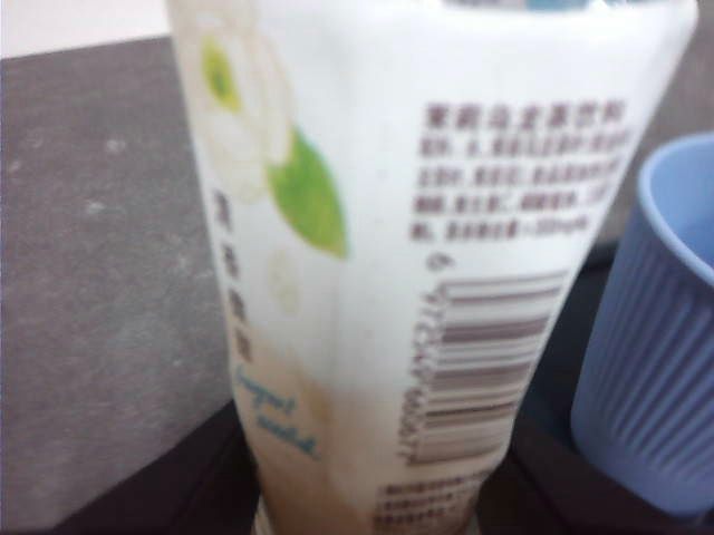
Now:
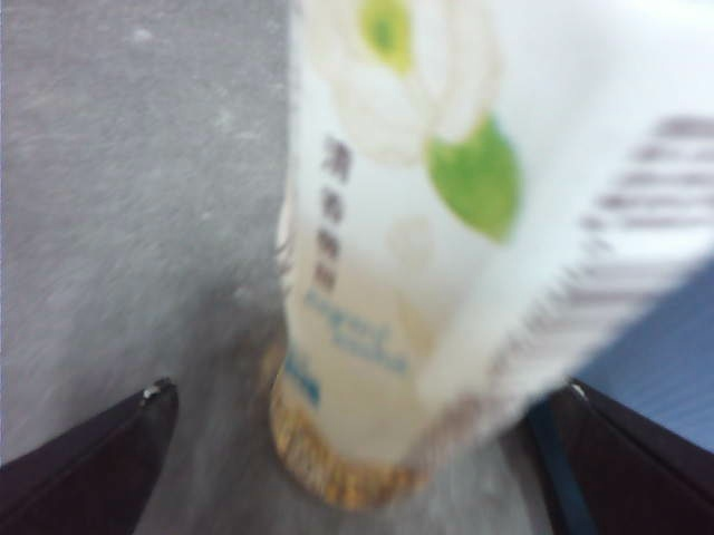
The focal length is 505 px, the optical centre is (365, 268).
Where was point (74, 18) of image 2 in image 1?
[29, 209]
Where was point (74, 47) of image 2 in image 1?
[31, 235]
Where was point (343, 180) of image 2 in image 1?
moved
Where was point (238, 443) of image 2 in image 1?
out of view
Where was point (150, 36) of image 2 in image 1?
[102, 208]
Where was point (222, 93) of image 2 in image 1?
[177, 242]
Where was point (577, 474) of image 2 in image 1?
on the gripper
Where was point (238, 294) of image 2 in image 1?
hidden
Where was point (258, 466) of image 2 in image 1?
out of view
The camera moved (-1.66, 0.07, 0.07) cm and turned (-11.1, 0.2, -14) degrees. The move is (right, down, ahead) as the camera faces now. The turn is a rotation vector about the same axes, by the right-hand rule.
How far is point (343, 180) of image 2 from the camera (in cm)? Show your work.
In image 1: it moved, so can't triangulate
Depth by eye ≈ 6.6 cm
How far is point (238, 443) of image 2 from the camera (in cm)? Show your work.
In image 1: out of view, so can't triangulate
Depth by eye ≈ 18.0 cm
